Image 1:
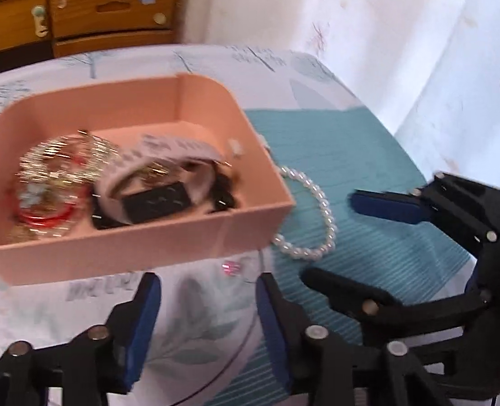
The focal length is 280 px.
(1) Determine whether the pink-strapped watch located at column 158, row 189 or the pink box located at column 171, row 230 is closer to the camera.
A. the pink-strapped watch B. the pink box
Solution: B
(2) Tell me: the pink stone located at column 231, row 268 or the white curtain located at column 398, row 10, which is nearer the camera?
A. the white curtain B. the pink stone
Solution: B
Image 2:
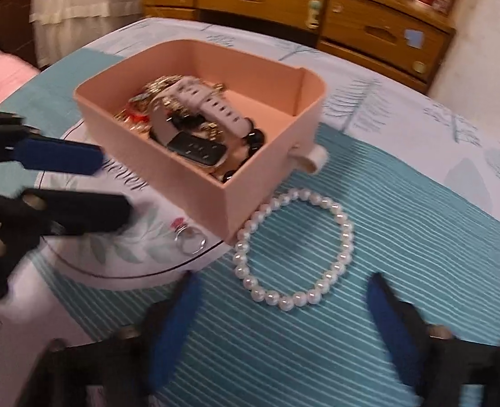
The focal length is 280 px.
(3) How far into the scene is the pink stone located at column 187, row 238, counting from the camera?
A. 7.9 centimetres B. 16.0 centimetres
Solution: B
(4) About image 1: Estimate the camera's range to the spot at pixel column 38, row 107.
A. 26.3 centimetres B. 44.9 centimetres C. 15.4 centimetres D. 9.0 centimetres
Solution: C
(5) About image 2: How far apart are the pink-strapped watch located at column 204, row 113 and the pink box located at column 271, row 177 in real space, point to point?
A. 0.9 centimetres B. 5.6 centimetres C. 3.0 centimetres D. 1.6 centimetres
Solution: B
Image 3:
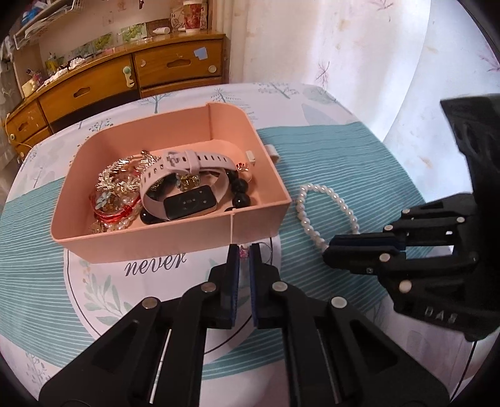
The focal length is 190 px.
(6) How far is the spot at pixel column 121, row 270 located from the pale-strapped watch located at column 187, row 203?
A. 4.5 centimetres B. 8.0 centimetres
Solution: B
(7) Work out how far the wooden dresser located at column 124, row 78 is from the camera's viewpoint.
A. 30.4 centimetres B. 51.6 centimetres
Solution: B
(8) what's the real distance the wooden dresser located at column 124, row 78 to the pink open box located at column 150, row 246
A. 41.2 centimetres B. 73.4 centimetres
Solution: B
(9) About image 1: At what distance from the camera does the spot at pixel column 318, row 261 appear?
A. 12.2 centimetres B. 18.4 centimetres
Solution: B
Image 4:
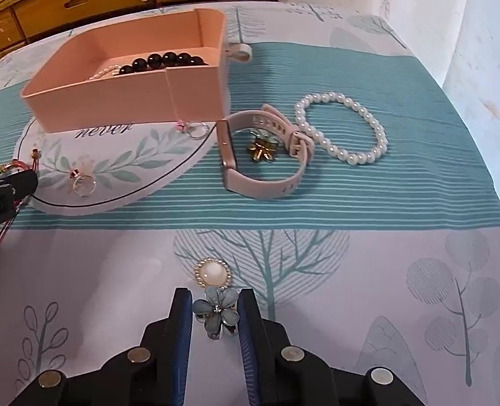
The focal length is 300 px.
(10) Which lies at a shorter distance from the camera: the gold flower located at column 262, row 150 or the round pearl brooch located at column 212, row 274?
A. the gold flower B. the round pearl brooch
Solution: B
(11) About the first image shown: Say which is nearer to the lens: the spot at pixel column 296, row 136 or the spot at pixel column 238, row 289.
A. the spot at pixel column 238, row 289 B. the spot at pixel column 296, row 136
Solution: A
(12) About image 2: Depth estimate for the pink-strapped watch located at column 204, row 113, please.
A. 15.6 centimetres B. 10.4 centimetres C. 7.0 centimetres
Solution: A
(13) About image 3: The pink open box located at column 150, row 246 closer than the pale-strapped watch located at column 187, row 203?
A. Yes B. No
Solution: A
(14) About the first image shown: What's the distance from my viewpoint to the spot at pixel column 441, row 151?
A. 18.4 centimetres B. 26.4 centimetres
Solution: B
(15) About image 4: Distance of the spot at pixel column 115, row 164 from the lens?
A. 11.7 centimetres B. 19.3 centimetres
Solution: B
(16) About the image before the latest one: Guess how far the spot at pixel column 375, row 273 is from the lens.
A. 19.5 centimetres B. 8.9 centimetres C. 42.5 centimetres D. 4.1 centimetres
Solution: B
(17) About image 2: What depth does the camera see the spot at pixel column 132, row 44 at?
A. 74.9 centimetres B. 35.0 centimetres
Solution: B
